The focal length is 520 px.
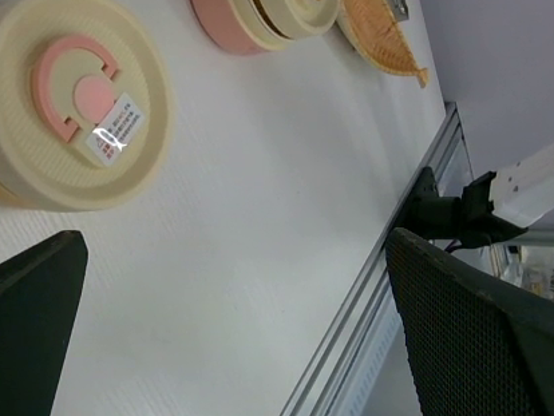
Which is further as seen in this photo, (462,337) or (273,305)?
(273,305)

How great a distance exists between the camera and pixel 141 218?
0.37 meters

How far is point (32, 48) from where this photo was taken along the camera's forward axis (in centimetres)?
23.4

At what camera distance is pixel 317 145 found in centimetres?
57.9

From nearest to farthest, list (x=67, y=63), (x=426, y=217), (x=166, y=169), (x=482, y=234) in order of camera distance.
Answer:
1. (x=67, y=63)
2. (x=166, y=169)
3. (x=482, y=234)
4. (x=426, y=217)

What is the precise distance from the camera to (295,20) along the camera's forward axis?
0.41 m

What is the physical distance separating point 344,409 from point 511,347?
568 mm

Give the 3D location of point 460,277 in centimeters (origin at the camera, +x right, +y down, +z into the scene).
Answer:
(3.7, 1.4, 10.9)

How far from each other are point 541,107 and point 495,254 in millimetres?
372

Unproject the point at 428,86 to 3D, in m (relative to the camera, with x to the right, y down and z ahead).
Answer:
(0.253, -0.204, 0.889)

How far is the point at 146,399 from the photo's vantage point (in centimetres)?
37.4

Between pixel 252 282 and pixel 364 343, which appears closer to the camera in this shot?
pixel 252 282

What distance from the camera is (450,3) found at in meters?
0.88

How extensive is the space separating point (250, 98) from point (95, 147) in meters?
0.24

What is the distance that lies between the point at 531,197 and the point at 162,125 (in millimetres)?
496

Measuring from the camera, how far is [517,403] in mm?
85

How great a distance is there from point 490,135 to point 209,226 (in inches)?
29.75

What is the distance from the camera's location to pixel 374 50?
2.245 ft

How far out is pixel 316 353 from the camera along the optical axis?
1.873 ft

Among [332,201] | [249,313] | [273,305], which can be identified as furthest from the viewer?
[332,201]

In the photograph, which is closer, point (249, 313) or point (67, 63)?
point (67, 63)

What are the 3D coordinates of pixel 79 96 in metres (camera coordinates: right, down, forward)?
(-0.098, -0.055, 0.250)

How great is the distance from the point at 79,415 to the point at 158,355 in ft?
0.23
